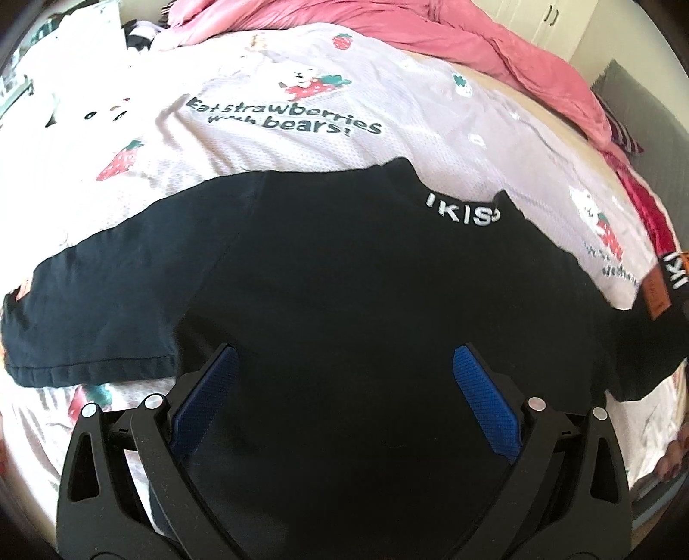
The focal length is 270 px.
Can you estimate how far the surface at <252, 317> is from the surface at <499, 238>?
9.2 inches
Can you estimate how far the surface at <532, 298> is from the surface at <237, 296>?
9.6 inches
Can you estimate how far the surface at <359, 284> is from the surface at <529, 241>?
8.0 inches
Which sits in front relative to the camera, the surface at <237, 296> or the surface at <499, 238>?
the surface at <237, 296>
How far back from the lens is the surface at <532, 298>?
7.9 inches
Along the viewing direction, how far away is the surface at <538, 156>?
14.1 inches
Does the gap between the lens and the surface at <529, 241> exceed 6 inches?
yes
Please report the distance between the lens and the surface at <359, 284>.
6.8 inches
